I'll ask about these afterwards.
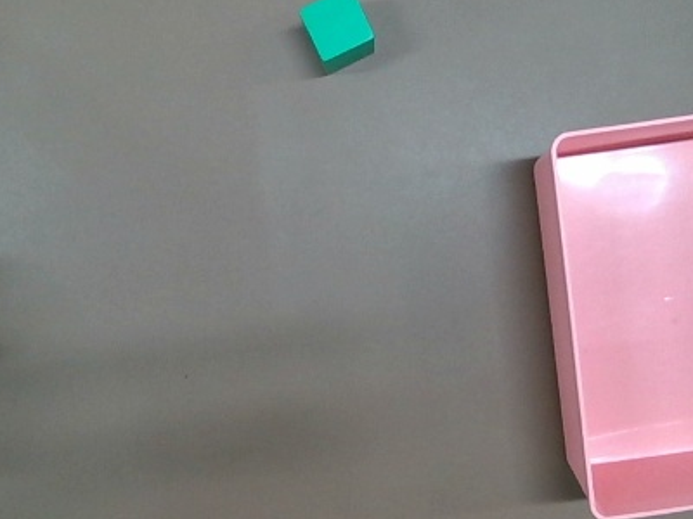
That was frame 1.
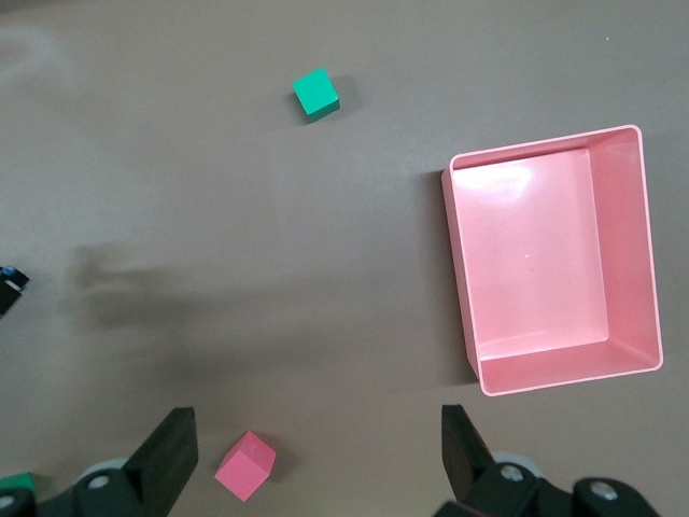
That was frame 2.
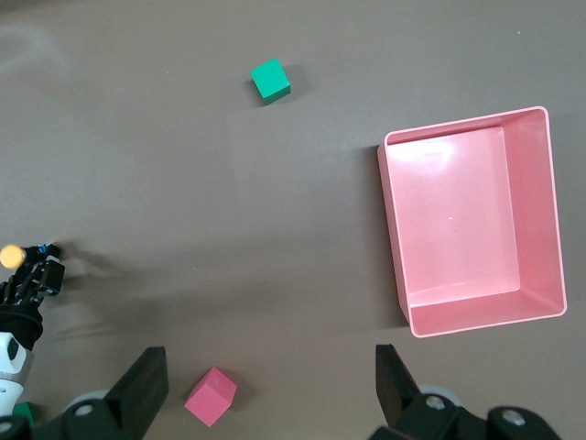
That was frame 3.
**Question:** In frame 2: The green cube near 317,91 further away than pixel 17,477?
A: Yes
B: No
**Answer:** B

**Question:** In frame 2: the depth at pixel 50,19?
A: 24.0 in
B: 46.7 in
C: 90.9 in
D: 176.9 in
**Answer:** A

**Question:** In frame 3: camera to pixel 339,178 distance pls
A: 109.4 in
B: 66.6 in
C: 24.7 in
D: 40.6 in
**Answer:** C

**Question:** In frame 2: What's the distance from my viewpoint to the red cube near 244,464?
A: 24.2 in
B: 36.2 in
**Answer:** A

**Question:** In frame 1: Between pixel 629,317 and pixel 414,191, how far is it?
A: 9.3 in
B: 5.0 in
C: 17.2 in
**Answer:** A

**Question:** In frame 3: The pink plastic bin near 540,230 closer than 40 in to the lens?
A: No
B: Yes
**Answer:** B

